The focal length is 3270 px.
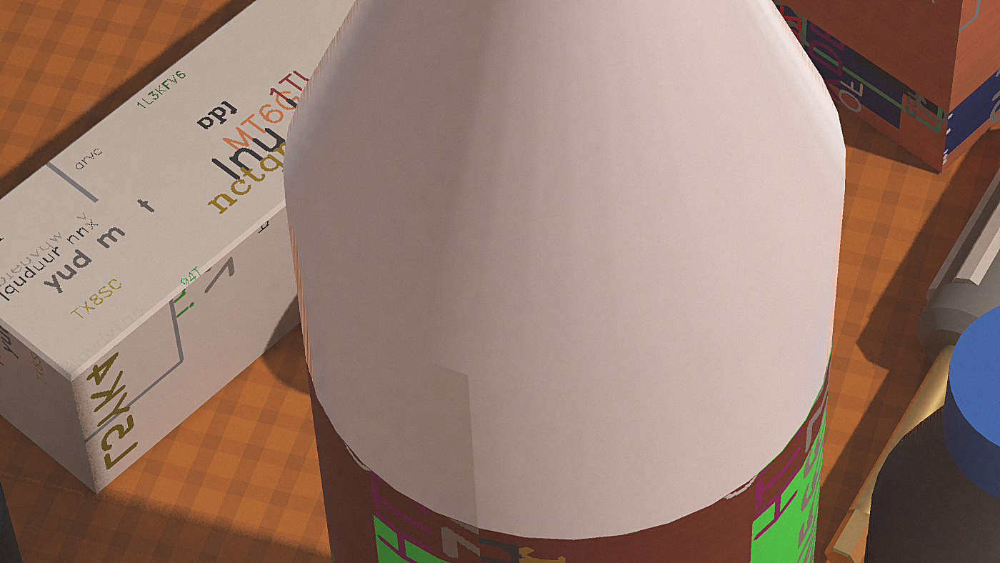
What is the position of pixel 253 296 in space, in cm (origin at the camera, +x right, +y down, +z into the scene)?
(-4.8, 0.3, 63.8)

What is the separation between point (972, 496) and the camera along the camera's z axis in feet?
1.63

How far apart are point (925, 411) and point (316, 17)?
0.475 feet

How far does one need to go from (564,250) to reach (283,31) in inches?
10.01

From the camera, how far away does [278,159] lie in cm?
63.4

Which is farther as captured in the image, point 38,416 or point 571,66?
point 38,416

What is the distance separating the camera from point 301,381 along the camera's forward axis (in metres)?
0.65

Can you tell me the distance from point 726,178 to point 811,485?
82 mm

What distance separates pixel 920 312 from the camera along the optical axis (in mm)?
655

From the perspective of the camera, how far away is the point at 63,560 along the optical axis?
2.052 ft

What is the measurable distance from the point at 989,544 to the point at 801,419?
57 mm

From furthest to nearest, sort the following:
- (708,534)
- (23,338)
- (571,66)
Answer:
(23,338)
(708,534)
(571,66)

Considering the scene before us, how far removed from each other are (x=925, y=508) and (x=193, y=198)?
7.17 inches

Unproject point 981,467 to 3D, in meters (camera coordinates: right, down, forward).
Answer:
(0.072, 0.028, 0.489)

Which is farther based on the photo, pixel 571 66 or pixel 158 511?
pixel 158 511

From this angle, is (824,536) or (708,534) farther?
(824,536)

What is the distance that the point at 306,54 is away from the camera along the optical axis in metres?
0.65

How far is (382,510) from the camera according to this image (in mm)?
461

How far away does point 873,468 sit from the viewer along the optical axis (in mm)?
618

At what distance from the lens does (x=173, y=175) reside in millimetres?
632

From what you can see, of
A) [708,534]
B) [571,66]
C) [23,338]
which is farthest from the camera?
[23,338]

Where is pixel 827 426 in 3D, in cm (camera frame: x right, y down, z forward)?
(6.4, 2.8, 63.9)

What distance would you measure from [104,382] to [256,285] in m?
0.04
